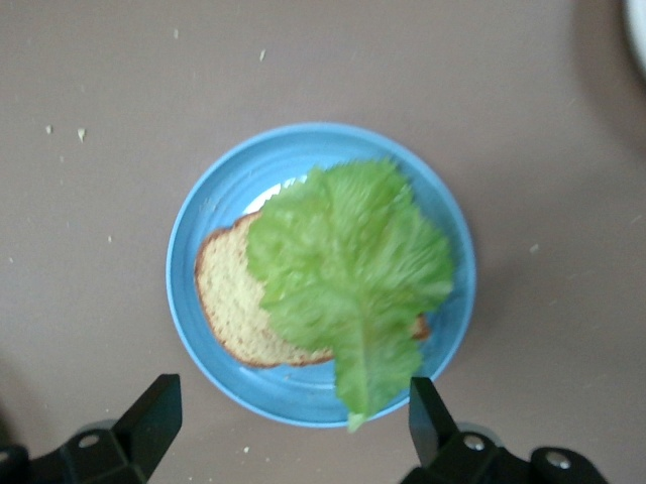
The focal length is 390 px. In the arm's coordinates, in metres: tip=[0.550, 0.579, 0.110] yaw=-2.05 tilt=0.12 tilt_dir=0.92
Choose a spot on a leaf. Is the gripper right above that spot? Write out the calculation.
Leaf: at (353, 266)
Spot straight below the gripper: (319, 335)
Offset right in the image ≈ 0.020 m
Offset up in the image ≈ 0.038 m
Image right, in the arm's axes = (cos(yaw), sin(yaw)) = (cos(-2.05), sin(-2.05)) = (-0.461, -0.887)
Image up, in the arm's axes = (-sin(yaw), cos(yaw)) = (0.887, -0.461)
Move = offset right · image right + offset up · image up = 0.020 · (-0.461, -0.887) + 0.038 · (0.887, -0.461) = (0.024, -0.035) m
Target = tip + move = (0.550, 0.579) + (0.024, -0.035) = (0.574, 0.544) m
Length of the move = √(0.024² + (-0.035)²) = 0.042 m
Lined up (within 0.02 m)? 0.042 ≥ 0.02, so no
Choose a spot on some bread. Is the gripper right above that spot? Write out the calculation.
Bread: at (227, 304)
Spot straight below the gripper: (319, 335)
Offset right in the image ≈ -0.064 m
Offset up in the image ≈ 0.011 m
Image right, in the arm's axes = (cos(yaw), sin(yaw)) = (cos(-2.05), sin(-2.05)) = (-0.461, -0.887)
Image up, in the arm's axes = (-sin(yaw), cos(yaw)) = (0.887, -0.461)
Move = offset right · image right + offset up · image up = -0.064 · (-0.461, -0.887) + 0.011 · (0.887, -0.461) = (0.039, 0.052) m
Target = tip + move = (0.550, 0.579) + (0.039, 0.052) = (0.589, 0.631) m
Length of the move = √(0.039² + 0.052²) = 0.065 m
Lined up (within 0.02 m)? 0.065 ≥ 0.02, so no
